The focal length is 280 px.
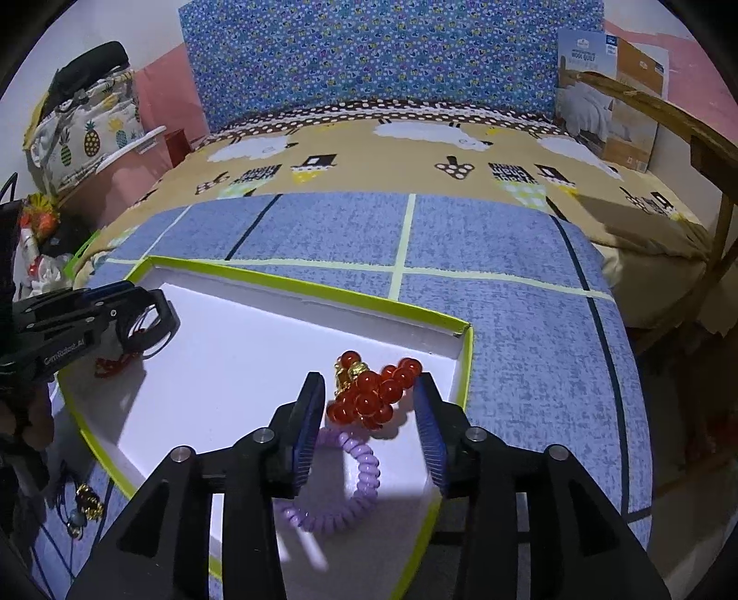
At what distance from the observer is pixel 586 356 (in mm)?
142

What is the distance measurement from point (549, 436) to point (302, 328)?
16.0cm

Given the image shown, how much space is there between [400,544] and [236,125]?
1.480 metres

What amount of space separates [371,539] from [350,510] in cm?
1.8

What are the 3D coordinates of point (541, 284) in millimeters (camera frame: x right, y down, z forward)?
(132, -19, 185)

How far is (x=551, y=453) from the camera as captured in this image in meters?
0.062

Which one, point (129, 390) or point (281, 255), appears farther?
point (281, 255)

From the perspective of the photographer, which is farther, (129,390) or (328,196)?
(328,196)

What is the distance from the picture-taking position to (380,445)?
0.418 feet

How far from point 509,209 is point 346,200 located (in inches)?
6.70

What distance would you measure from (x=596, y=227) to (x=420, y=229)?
0.364 m

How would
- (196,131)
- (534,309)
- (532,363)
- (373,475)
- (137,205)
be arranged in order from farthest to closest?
1. (196,131)
2. (137,205)
3. (534,309)
4. (532,363)
5. (373,475)

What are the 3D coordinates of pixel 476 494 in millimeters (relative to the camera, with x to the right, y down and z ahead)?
(26, 44, 54)

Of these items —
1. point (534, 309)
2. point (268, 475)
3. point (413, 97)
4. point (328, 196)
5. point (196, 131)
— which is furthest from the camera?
point (196, 131)

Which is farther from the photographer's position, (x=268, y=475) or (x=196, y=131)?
(x=196, y=131)

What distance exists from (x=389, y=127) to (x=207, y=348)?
2.767 feet

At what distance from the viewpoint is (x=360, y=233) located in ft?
0.781

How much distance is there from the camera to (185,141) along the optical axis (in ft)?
3.219

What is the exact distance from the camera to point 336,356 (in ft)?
0.533

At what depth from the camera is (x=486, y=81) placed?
0.824m

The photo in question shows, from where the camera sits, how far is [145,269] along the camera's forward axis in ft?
0.674

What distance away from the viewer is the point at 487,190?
424 millimetres

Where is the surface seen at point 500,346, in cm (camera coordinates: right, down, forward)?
(8.0, 2.2, 15.6)
